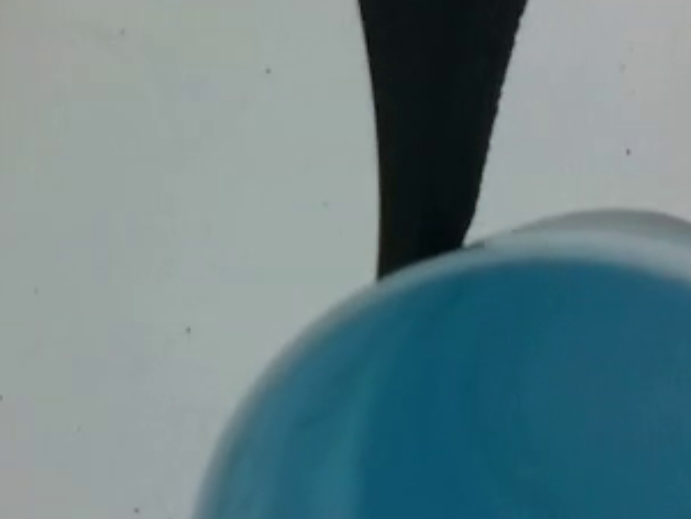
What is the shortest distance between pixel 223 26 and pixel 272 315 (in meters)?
0.101

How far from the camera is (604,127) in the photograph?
47.5cm

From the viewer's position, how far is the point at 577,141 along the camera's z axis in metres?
0.472

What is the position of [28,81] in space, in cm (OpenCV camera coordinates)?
(-10.5, -5.9, 45.9)

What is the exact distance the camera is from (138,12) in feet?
1.532

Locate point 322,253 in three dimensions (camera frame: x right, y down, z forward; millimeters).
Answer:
(-7, -2, 450)

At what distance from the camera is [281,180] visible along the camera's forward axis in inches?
17.94

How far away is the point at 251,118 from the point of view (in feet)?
1.510

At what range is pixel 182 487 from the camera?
42.5 centimetres

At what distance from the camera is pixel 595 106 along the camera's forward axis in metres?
0.477

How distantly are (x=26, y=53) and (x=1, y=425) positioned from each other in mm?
125

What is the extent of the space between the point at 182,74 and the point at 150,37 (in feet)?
0.056

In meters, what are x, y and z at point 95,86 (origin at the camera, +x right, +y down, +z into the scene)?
(-0.083, -0.057, 0.460)

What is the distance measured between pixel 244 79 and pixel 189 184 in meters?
0.041

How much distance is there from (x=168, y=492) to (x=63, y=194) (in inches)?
4.06

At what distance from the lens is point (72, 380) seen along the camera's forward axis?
430 mm

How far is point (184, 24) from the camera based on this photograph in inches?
18.39

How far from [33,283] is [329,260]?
0.095 m
